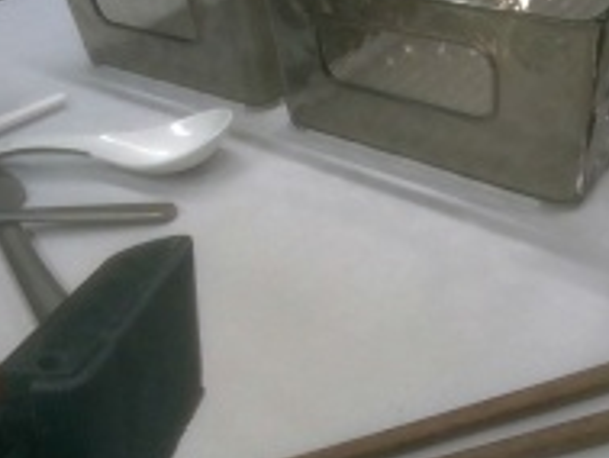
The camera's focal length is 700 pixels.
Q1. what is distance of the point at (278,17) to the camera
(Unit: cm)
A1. 30.5

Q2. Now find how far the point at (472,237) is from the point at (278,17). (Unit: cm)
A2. 12.8

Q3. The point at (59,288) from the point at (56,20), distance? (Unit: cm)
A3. 29.7

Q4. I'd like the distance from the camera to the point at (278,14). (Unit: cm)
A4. 30.4

